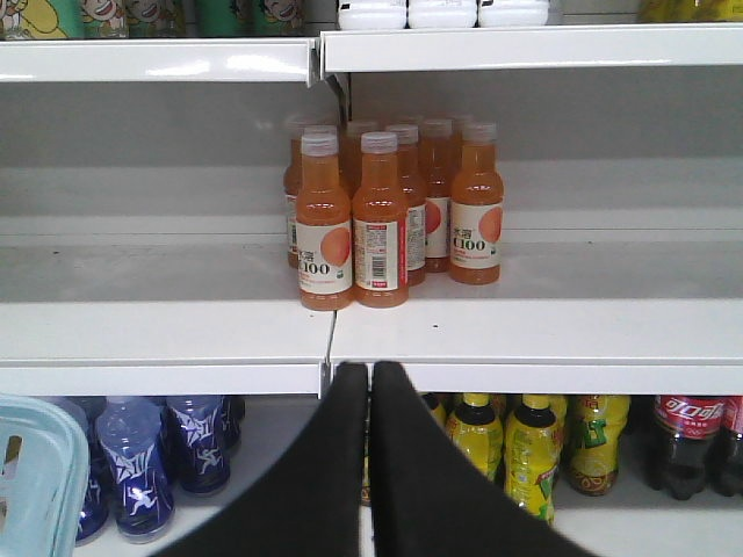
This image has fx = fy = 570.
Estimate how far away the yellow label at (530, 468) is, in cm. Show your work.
True size ~ 5.5 cm
Endpoints: (507, 467), (555, 470)
Size in the image = sqrt((555 - 507)**2 + (470 - 467)**2) = 48 px
Depth = focal length * true size / size in the image = 570 * 5.5 / 48 = 65.3 cm
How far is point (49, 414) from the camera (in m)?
0.261
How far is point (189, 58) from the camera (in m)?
0.453
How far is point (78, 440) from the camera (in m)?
0.258
